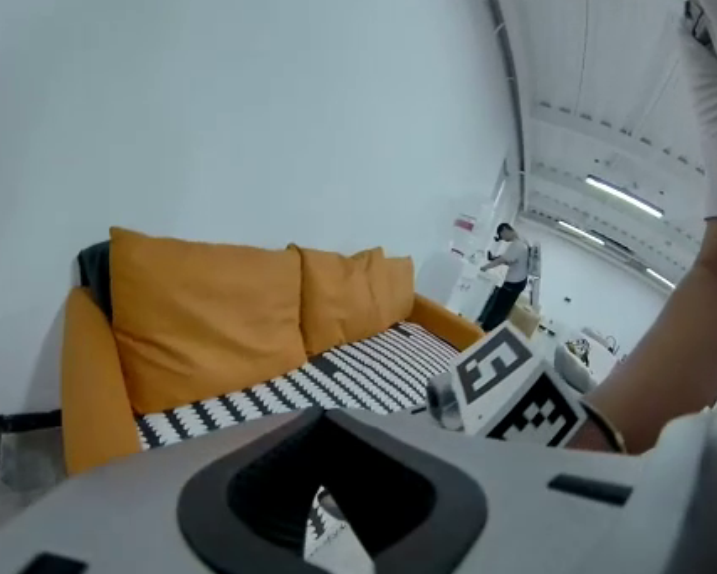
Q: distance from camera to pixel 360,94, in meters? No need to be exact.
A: 0.93 meters
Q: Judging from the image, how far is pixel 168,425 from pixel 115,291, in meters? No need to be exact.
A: 0.35 meters
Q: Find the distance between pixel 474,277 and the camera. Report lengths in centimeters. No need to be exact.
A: 203 centimeters
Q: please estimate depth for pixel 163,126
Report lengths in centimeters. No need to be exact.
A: 46 centimeters
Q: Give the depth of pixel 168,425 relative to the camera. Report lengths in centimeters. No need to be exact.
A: 47 centimeters
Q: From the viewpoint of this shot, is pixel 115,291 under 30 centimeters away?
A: No
